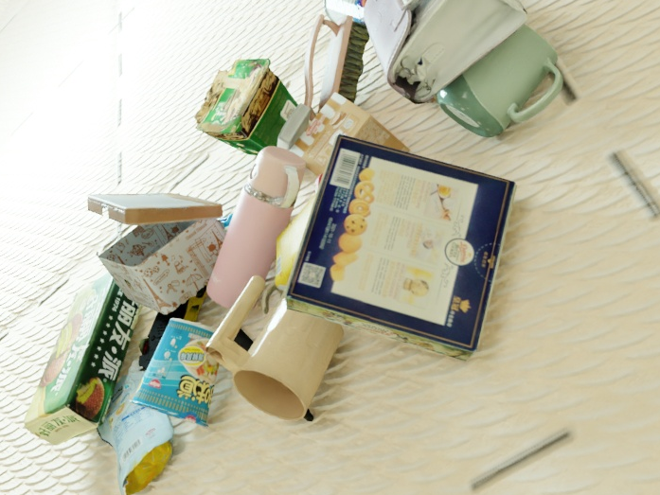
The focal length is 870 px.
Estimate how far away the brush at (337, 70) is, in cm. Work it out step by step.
Edge pixels: (330, 19), (313, 113)
Physical size across the line of sight ≈ 12.4 cm
Size in the image = sqrt((330 - 313)^2 + (113 - 19)^2) = 96 px
Depth = focal length * physical size / size in the image = 870 * 12.4 / 96 = 112.4 cm
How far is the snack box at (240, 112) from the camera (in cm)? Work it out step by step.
Edge pixels: (270, 60), (228, 144)
Physical size across the line of sight ≈ 13.0 cm
Size in the image = sqrt((270 - 228)^2 + (144 - 60)^2) = 94 px
Depth = focal length * physical size / size in the image = 870 * 13.0 / 94 = 120.3 cm
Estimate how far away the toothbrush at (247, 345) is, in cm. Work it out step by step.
Edge pixels: (238, 331), (312, 421)
Physical size across the line of sight ≈ 13.4 cm
Size in the image = sqrt((312 - 238)^2 + (421 - 331)^2) = 117 px
Depth = focal length * physical size / size in the image = 870 * 13.4 / 117 = 99.6 cm
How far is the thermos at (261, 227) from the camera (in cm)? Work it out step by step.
Edge pixels: (286, 149), (226, 307)
Physical size across the line of sight ≈ 20.0 cm
Size in the image = sqrt((286 - 226)^2 + (307 - 149)^2) = 169 px
Depth = focal length * physical size / size in the image = 870 * 20.0 / 169 = 103.0 cm
